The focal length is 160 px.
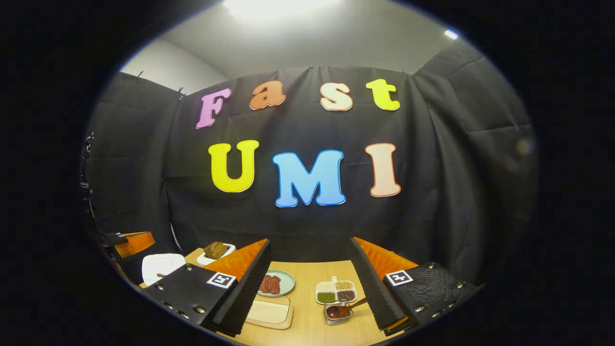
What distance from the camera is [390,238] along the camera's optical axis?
690 mm

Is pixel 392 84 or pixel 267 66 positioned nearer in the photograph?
pixel 392 84

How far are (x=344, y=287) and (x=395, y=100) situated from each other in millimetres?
1129

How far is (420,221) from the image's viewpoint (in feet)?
2.060

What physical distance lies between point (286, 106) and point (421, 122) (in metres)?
0.791

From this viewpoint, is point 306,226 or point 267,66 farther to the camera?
point 267,66

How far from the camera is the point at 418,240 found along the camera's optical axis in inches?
24.22

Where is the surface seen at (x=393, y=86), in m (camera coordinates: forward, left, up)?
(0.734, -0.554, 0.659)

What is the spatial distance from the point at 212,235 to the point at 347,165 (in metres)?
0.896

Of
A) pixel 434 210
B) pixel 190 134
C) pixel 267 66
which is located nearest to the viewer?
pixel 434 210

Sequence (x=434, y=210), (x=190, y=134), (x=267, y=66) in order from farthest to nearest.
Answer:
(x=267, y=66) → (x=190, y=134) → (x=434, y=210)

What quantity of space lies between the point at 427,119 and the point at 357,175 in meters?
0.614

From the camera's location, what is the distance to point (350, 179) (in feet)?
2.370

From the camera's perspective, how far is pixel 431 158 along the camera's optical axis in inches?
25.37

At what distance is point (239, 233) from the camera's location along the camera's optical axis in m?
0.738

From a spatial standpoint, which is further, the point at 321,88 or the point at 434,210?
the point at 321,88

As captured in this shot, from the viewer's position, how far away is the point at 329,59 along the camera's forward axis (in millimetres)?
1453

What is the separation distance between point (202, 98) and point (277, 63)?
1.461 meters

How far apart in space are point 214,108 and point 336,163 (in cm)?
82.8

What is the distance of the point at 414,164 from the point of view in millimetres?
683

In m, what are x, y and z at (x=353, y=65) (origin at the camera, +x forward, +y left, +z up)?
(0.786, -0.316, 0.879)

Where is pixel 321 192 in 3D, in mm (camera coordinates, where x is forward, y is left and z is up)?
(727, -60, -93)

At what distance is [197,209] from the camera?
724 millimetres
